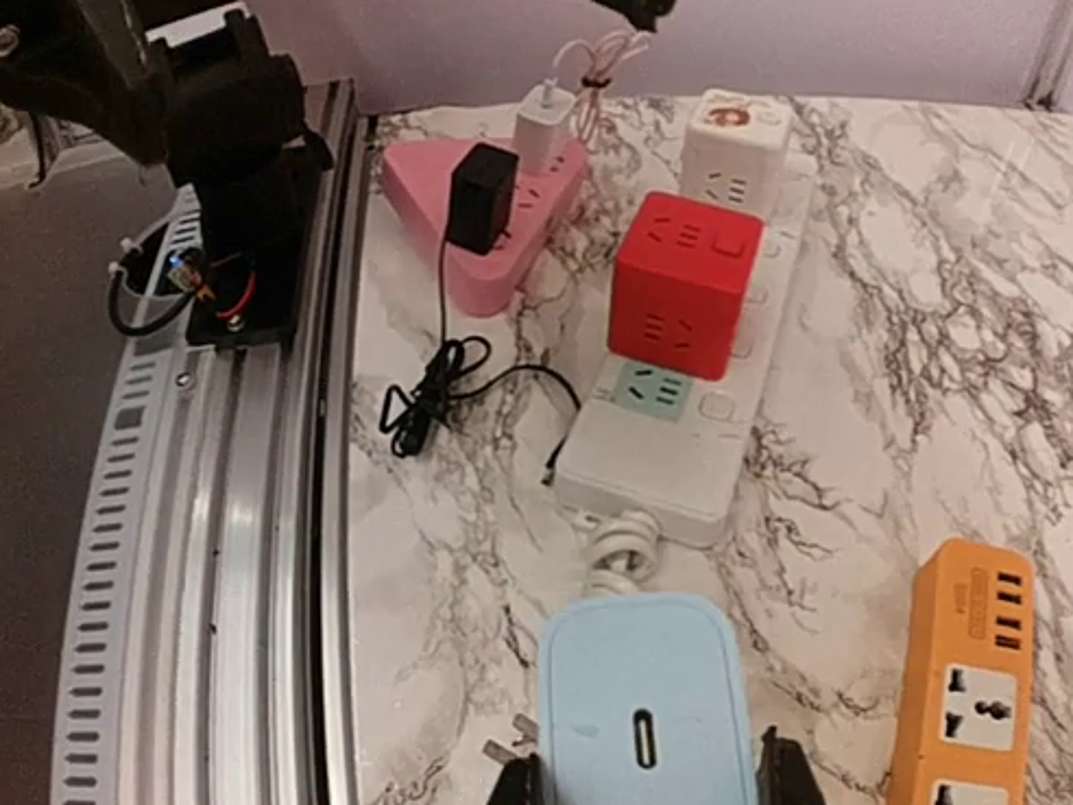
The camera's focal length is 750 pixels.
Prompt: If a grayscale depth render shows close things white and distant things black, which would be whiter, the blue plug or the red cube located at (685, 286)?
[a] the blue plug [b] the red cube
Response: a

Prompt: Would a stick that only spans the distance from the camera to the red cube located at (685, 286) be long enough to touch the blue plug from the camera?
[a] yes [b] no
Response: a

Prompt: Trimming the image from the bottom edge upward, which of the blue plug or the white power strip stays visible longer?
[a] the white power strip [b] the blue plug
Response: a

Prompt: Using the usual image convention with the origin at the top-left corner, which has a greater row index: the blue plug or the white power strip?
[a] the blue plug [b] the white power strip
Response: a

